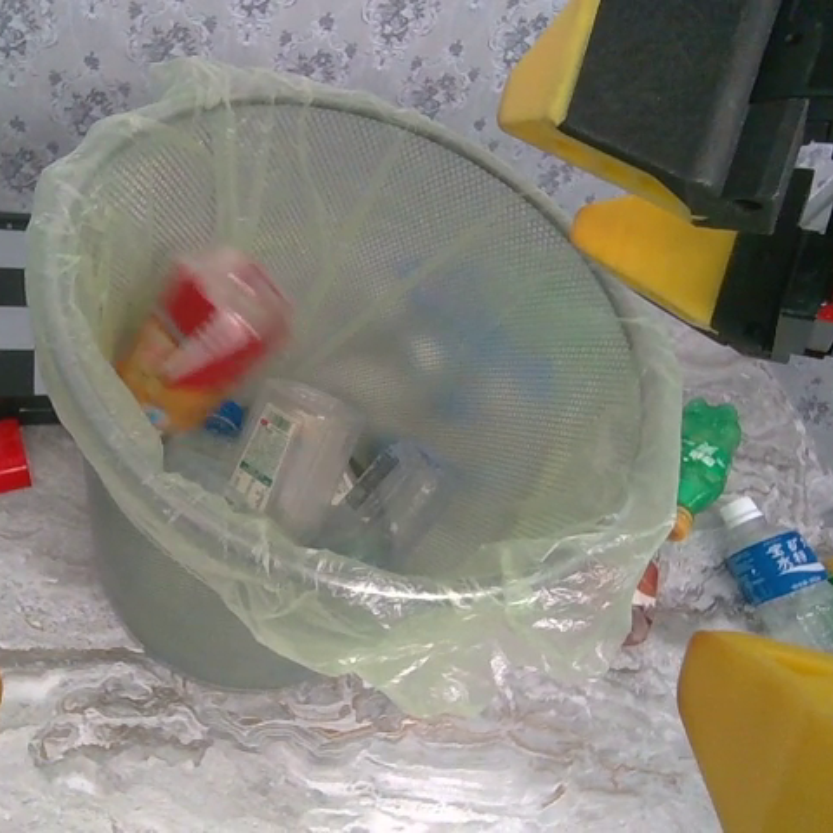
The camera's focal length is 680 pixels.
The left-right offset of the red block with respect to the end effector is 23.1 centimetres left.
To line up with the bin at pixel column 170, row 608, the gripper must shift left.
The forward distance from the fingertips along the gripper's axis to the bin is 27.0 centimetres.
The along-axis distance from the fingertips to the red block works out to 34.2 centimetres.
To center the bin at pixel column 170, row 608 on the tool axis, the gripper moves 10.4 centimetres left and 22.6 centimetres down.
